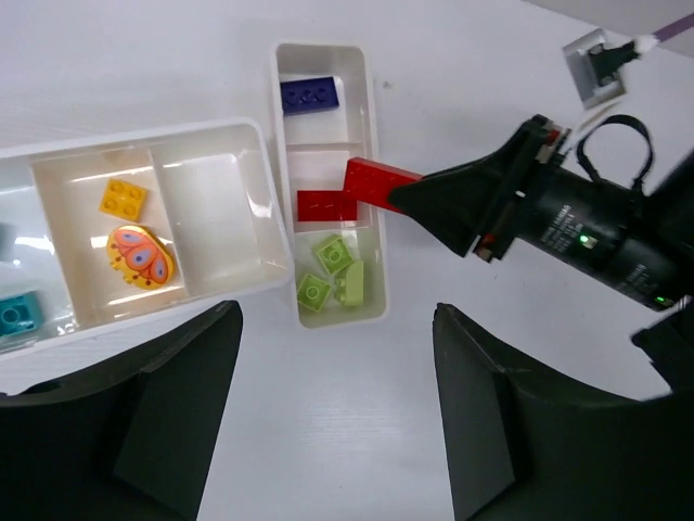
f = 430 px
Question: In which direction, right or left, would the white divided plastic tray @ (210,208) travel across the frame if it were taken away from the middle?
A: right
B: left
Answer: B

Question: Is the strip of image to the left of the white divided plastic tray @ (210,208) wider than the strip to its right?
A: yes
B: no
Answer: B

